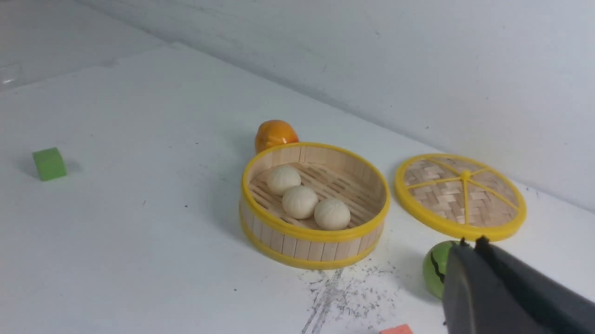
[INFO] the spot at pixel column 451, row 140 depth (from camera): 83.8 centimeters.
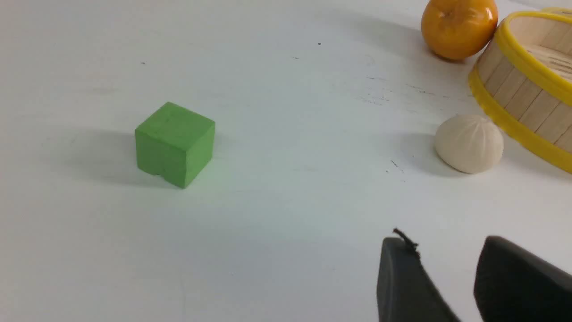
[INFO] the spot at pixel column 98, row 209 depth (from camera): 23.3 centimeters.
